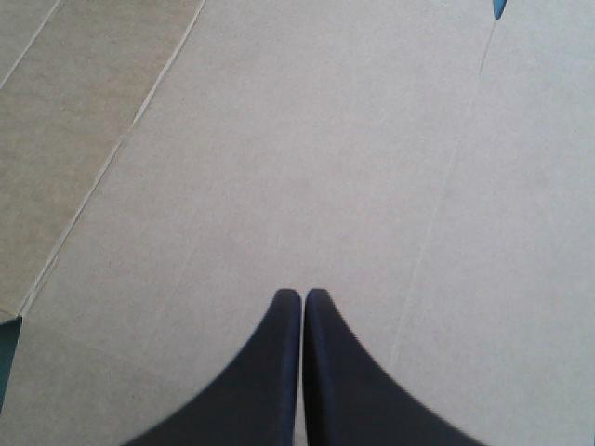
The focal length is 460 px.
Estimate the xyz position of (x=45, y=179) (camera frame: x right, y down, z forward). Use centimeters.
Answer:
(-14.8, -1.3, 27.3)

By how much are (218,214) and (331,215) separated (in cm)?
6.5

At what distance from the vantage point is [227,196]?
0.879 ft

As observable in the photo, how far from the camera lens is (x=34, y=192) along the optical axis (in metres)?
0.271

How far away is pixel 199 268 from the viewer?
254 millimetres

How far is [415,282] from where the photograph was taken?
0.249 m

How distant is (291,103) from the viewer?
0.947 feet

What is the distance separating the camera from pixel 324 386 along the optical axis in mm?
76

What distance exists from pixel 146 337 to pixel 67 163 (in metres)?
0.116

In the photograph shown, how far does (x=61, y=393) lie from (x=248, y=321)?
0.324ft

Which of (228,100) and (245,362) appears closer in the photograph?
(245,362)

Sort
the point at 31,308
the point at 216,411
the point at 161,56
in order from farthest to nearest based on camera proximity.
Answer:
the point at 161,56, the point at 31,308, the point at 216,411

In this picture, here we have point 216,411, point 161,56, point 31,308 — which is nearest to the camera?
point 216,411

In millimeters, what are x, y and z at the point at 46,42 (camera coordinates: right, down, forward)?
(-165, -106, 307)

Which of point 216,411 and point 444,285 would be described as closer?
point 216,411

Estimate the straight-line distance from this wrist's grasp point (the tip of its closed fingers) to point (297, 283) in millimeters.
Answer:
128

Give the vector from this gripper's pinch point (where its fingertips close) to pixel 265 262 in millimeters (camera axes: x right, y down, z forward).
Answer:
(-18, 2, 132)

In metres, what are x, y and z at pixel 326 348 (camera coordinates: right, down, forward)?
(0.006, 0.028, 0.088)

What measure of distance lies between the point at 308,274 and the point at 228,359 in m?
0.060

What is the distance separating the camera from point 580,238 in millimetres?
256

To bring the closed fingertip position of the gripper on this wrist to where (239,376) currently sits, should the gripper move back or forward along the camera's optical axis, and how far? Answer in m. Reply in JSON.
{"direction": "back", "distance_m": 0.044}

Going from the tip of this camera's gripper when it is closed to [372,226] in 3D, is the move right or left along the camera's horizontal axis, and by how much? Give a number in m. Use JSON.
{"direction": "right", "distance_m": 0.042}

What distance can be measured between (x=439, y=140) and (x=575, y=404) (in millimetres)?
155

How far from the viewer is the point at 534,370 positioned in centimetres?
23.3

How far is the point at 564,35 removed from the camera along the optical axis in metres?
0.302

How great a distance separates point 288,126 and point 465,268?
0.431 feet

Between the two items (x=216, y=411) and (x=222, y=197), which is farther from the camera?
(x=222, y=197)
